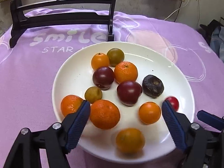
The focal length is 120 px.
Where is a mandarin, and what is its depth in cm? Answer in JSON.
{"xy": [104, 114], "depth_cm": 14.9}
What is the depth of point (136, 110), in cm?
20.0
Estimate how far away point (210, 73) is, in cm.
31.0
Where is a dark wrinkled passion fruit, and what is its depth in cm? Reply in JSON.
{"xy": [153, 86], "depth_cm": 21.3}
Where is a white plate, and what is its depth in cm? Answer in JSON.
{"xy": [73, 78], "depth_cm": 21.2}
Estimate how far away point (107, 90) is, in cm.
21.8
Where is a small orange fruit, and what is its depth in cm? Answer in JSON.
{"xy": [149, 112], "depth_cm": 16.6}
